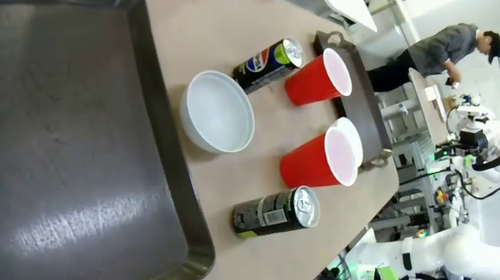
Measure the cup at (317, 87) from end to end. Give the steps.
Actual span ≈ 12.9 cm
Opposite edges: (296, 104), (345, 65)
Span in pixels = √((345 − 296)² + (104 − 65)²) = 63 px
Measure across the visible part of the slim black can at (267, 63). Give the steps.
Actual span ≈ 5.0 cm
Opposite edges: (260, 51), (277, 78)
Span in pixels = √((277 − 260)² + (78 − 51)²) = 32 px
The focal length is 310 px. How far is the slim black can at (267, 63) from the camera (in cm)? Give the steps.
Depth = focal length × actual span ÷ span in pixels = 310 × 5.0 ÷ 32 = 48.4 cm
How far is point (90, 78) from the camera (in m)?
0.321
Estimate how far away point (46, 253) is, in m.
0.243
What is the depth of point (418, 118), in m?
2.325
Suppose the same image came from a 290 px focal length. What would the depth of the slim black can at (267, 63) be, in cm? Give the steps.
Depth = focal length × actual span ÷ span in pixels = 290 × 5.0 ÷ 32 = 45.3 cm
